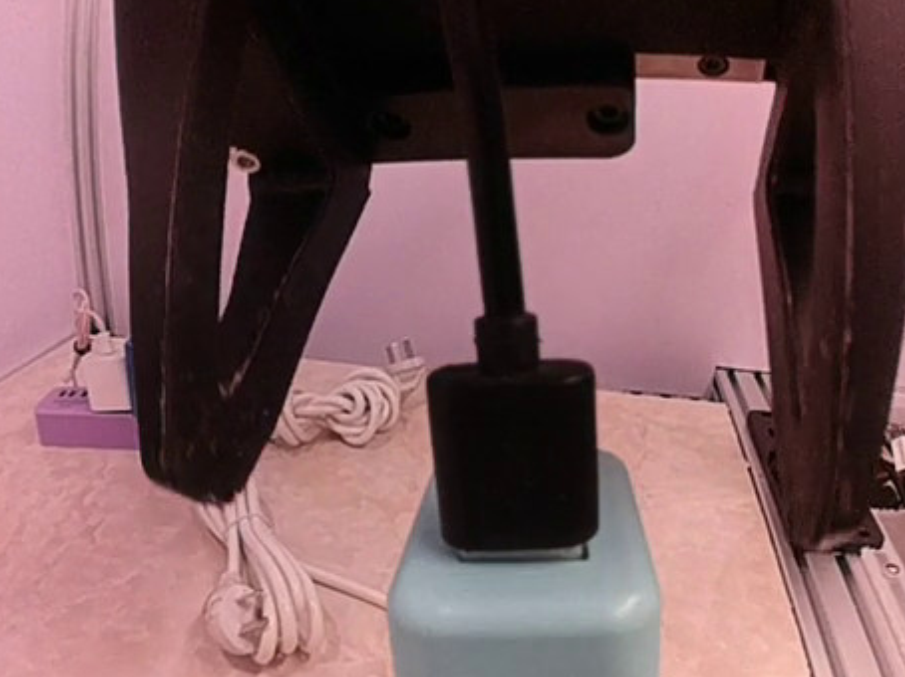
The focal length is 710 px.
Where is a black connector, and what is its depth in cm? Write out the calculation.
Position in the image: (513, 435)
Edges: (510, 372), (519, 551)
Size in the image = sqrt((519 - 510)^2 + (551 - 372)^2) = 179 px
True size ≈ 1.7 cm
Distance = focal length * true size / size in the image = 710 * 1.7 / 179 = 6.7 cm
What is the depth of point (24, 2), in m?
0.547
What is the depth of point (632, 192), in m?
0.670
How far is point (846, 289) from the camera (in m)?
0.062
